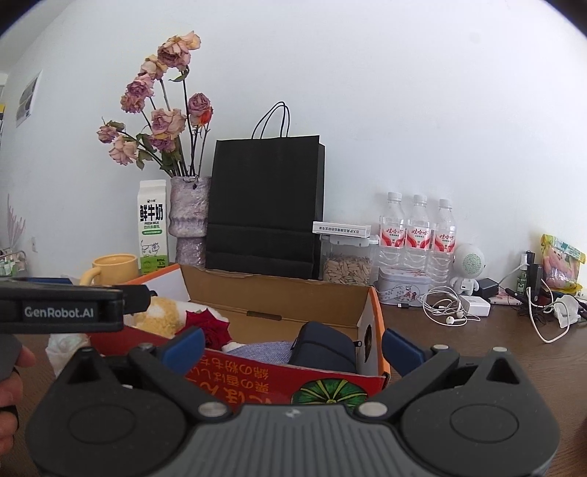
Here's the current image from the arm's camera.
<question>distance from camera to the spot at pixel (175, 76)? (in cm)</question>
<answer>Its depth is about 64.2 centimeters.</answer>
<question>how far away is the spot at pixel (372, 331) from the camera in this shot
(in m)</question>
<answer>It's roughly 0.289 meters from the lens.</answer>
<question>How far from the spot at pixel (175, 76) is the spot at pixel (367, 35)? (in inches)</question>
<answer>Around 22.8 inches, point to point.</answer>
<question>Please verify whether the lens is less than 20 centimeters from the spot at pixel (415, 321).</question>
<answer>Nope.</answer>
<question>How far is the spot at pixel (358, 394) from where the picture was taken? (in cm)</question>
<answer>18.2 centimeters from the camera.</answer>
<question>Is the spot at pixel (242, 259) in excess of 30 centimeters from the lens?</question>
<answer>Yep.</answer>
